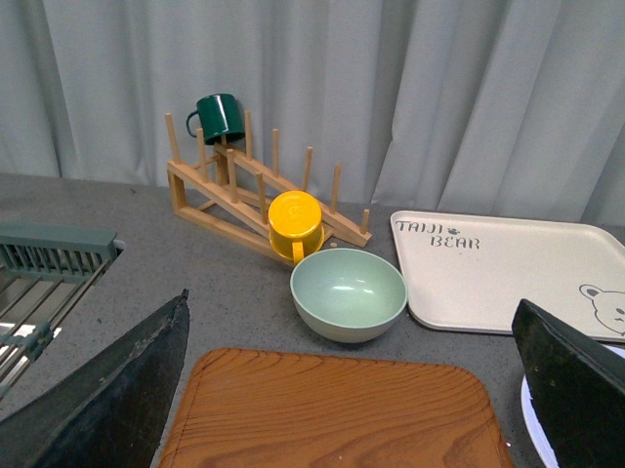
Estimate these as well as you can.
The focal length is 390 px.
Operator: Which is more close to camera, the spot at pixel (191,84) or the wooden board at (332,409)?
Robot: the wooden board at (332,409)
Operator: Find the depth of the spot at pixel (104,153). Roughly is fine.
Robot: 72 centimeters
Operator: What is the depth value of the spot at pixel (537,336)? Roughly is fine.
Robot: 9 centimeters
